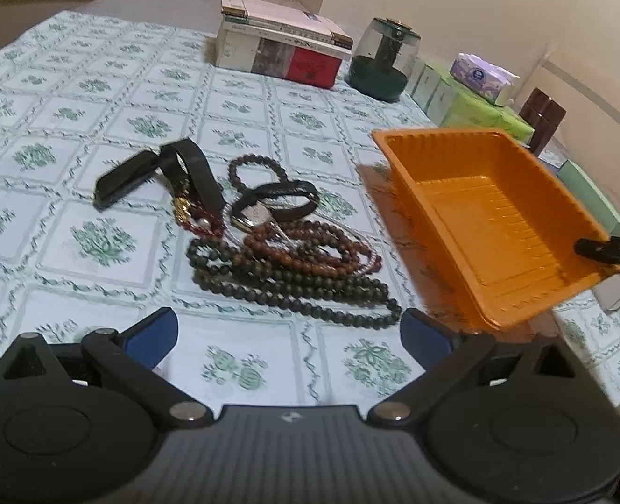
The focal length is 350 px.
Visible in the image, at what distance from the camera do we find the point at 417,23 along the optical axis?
1.23 metres

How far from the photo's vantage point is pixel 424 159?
1.306 ft

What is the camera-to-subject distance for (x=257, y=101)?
43.9cm

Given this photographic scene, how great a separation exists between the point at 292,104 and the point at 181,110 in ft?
0.55

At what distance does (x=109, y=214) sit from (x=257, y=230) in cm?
11.7

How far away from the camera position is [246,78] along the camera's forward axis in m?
0.50

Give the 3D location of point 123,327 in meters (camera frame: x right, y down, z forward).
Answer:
(-0.110, 0.047, 0.183)

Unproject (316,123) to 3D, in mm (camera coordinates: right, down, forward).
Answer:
(10, -173, 449)

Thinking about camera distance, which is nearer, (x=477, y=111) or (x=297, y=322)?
(x=297, y=322)

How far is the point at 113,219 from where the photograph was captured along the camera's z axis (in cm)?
23.1

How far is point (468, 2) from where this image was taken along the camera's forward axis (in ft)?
3.77

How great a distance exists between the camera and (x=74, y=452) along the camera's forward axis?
4.2 centimetres

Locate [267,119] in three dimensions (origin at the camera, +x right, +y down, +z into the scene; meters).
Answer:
(-0.052, -0.165, 0.412)

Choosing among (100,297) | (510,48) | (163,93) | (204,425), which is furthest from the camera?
(510,48)

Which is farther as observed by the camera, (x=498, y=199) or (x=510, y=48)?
(x=510, y=48)

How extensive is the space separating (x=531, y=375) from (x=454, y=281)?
0.24 meters

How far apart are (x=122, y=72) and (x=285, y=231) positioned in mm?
349

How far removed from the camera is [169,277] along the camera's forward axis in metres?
0.22

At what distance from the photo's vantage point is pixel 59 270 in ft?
0.61

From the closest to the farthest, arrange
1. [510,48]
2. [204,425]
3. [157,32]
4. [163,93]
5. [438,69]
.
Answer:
[204,425]
[163,93]
[157,32]
[438,69]
[510,48]

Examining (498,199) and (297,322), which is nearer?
(297,322)

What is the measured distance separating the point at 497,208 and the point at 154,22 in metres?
0.75

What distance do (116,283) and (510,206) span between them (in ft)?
1.44
